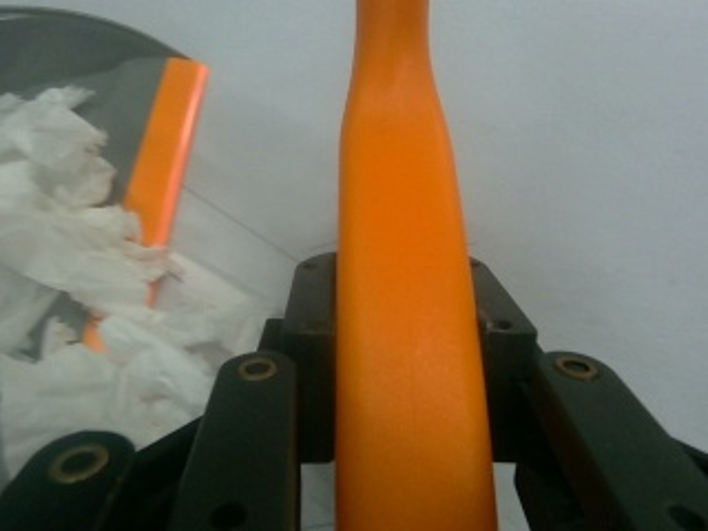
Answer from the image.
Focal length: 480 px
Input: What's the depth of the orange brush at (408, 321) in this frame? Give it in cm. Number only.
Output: 7.7
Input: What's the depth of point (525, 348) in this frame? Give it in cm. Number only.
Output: 7.8
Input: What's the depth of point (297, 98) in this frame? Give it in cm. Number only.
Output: 20.0
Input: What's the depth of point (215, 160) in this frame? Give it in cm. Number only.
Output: 18.8
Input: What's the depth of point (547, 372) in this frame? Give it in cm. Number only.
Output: 7.1
